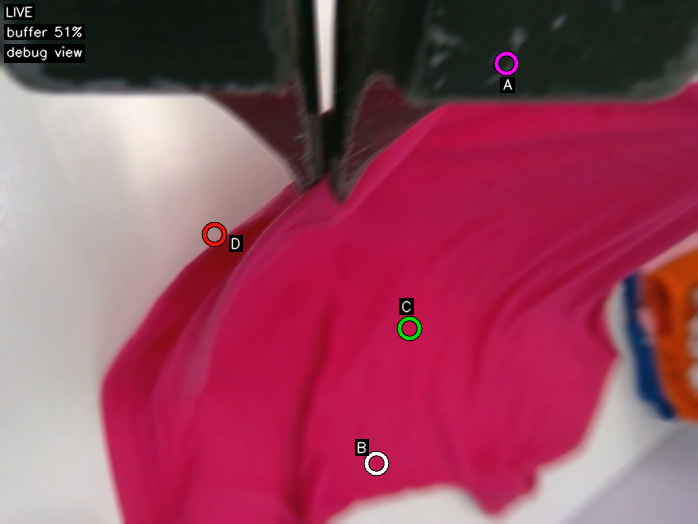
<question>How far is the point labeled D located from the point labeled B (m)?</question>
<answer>0.262 meters.</answer>
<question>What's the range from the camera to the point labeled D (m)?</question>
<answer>0.337 meters.</answer>
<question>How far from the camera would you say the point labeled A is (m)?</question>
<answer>0.033 meters.</answer>
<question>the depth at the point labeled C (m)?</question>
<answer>0.433 meters.</answer>
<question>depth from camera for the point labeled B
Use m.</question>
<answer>0.440 meters.</answer>
